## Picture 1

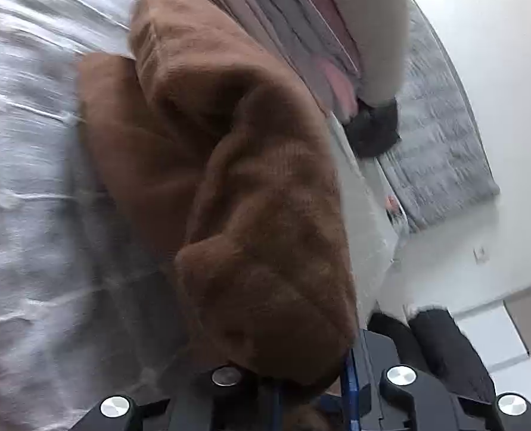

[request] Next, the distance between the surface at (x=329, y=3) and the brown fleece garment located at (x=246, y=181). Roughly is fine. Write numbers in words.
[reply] thirty-one inches
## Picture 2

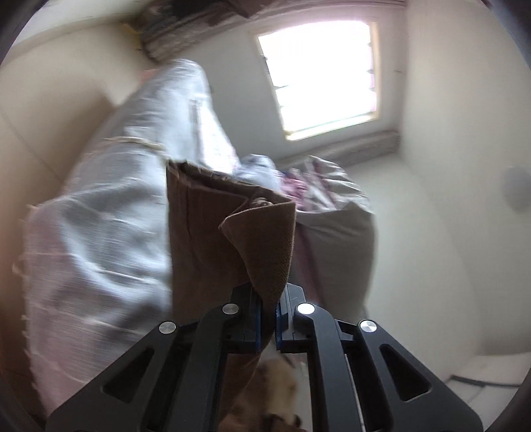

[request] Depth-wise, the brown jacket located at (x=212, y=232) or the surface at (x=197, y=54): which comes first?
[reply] the brown jacket located at (x=212, y=232)
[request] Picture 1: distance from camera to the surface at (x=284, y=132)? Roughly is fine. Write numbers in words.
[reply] three inches
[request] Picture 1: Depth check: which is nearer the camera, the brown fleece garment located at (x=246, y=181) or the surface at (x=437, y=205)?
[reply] the brown fleece garment located at (x=246, y=181)
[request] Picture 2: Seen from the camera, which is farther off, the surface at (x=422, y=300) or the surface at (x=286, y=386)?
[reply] the surface at (x=422, y=300)
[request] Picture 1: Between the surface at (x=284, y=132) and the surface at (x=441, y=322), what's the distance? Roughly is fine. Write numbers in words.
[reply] thirty-four inches
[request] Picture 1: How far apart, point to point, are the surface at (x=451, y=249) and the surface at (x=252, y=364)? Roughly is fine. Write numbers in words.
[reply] eighty-nine inches
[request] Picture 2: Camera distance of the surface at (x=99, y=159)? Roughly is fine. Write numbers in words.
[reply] ten inches
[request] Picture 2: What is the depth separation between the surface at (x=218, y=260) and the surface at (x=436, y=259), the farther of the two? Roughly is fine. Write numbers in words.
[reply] sixty-six inches
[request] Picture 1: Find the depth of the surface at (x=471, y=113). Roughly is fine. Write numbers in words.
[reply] seventy-two inches
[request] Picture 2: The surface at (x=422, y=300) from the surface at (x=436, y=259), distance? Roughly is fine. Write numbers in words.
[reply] twenty-one inches
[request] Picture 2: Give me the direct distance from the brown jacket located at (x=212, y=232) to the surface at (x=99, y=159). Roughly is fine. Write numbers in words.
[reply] eleven inches
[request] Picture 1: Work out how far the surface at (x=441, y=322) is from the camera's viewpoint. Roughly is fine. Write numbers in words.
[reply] thirty-one inches
